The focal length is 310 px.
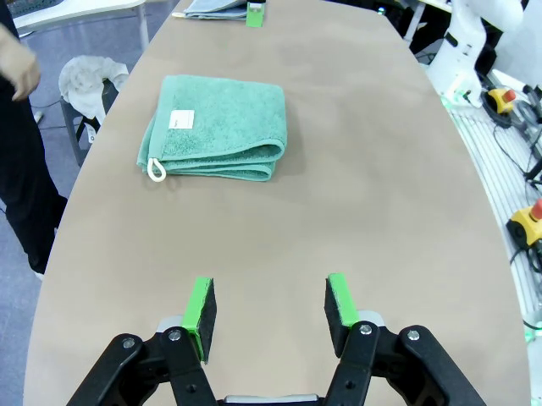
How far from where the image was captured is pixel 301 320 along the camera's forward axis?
0.284 meters

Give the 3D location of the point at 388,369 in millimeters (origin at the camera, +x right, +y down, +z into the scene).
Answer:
(42, 58, 94)

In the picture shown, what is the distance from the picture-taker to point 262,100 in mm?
413

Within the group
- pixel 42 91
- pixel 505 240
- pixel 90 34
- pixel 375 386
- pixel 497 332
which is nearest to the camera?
pixel 375 386

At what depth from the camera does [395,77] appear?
0.551 meters

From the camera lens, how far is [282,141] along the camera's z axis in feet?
1.214

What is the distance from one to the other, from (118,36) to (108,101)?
162.2 cm

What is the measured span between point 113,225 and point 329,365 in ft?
0.889

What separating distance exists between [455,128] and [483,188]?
139mm

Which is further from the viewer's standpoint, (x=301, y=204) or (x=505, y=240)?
(x=505, y=240)

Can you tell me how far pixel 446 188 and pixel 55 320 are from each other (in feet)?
1.729

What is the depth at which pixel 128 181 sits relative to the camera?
1.145 ft

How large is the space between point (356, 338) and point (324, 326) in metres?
0.204

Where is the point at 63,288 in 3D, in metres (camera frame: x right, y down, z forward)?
(-0.220, 0.085, 0.268)

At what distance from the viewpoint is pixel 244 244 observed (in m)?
0.322

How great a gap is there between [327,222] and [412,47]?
87.28 inches

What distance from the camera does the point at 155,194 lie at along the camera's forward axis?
34.2cm

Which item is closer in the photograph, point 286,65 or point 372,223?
point 372,223

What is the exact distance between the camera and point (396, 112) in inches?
18.94

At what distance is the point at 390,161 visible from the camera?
0.413 meters

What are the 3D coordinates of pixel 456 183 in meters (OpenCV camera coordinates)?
(0.287, -0.039, 0.410)

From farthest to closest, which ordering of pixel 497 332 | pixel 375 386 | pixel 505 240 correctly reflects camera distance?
pixel 505 240 → pixel 497 332 → pixel 375 386

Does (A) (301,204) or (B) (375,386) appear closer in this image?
(B) (375,386)
